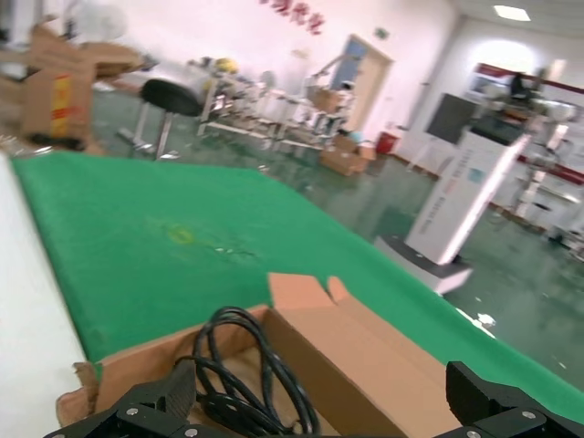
From the viewpoint of this photo, the spot at pixel (430,54) is 22 feet away.
From the viewpoint of this photo, the spot at pixel (496,271) is 12 feet away.
From the viewpoint of this photo, the spot at pixel (172,73) is 14 feet away.
